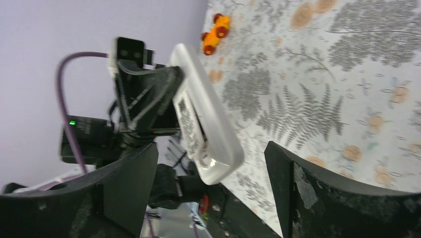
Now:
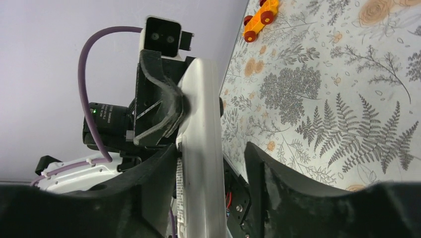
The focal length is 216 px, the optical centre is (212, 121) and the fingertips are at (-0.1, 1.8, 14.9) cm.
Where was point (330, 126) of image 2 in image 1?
[282, 114]
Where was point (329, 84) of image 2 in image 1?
[277, 79]
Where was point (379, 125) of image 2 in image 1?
[317, 104]
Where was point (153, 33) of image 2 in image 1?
[122, 50]
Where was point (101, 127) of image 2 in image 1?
[80, 137]
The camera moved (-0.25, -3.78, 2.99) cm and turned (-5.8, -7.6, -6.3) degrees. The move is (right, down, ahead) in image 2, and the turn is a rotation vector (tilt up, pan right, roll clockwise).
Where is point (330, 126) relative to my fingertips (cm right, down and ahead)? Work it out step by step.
Match in image 1: (282, 114)
Lens distortion: small
Without the rotation = (282, 114) rotated by (5.8, 7.6, 6.3) degrees = (317, 101)
Disparity in y = 101 − 126 = -25 px
Pixels from centre = 101 − 121 = -20 px
Depth = (focal length × move down − pixels from centre × move ahead) ÷ disparity = (216 × (-3.78) − (-20) × 2.99) ÷ (-25) = (-816.48 − (-59.8)) ÷ (-25) = -756.68 ÷ (-25) = 30.3 cm
Right of the camera ≈ 16.8 cm
Down from the camera ≈ 0.7 cm
From the fingertips = (right, down, depth) − fingertips = (16.8, 0.7, 30.3) − (-0.1, 1.8, 14.9) = (16.9, -1.1, 15.4) cm
Would closing now pinch that exact spot? no
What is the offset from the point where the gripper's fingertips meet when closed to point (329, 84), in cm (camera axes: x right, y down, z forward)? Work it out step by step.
Match in image 1: (277, 79)
Lens distortion: small
Without the rotation = (277, 79) rotated by (5.8, 7.6, 6.3) degrees = (318, 63)
Disparity in y = 63 − 84 = -21 px
Pixels from centre = 63 − 121 = -58 px
Depth = (focal length × move down − pixels from centre × move ahead) ÷ disparity = (216 × (-3.78) − (-58) × 2.99) ÷ (-21) = (-816.48 − (-173.42)) ÷ (-21) = -643.06 ÷ (-21) = 30.6 cm
Right of the camera ≈ 16.8 cm
Down from the camera ≈ -5.4 cm
From the fingertips = (right, down, depth) − fingertips = (16.8, -5.4, 30.6) − (-0.1, 1.8, 14.9) = (16.9, -7.2, 15.7) cm
Would closing now pinch that exact spot? no
